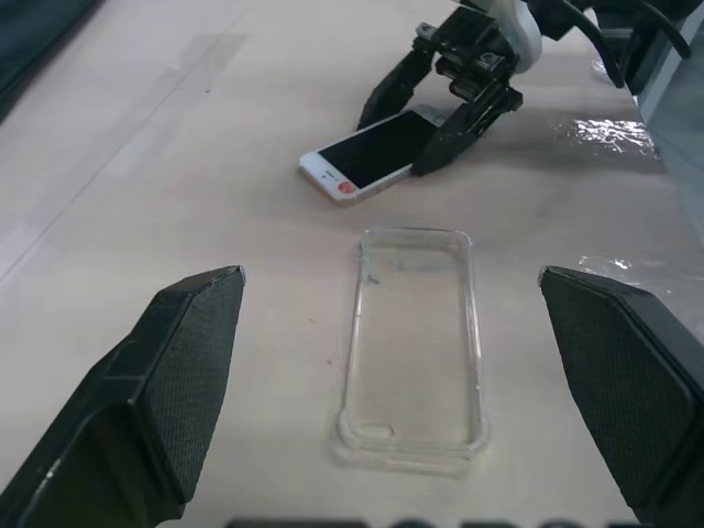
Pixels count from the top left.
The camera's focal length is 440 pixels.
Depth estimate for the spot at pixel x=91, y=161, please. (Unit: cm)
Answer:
28.3
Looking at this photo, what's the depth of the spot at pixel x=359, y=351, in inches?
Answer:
7.8
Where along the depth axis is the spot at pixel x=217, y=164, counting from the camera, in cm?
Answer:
28.6
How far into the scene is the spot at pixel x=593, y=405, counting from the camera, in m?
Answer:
0.079
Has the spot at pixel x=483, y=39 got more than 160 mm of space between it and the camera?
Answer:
Yep.
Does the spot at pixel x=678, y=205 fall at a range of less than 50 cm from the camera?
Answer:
Yep.
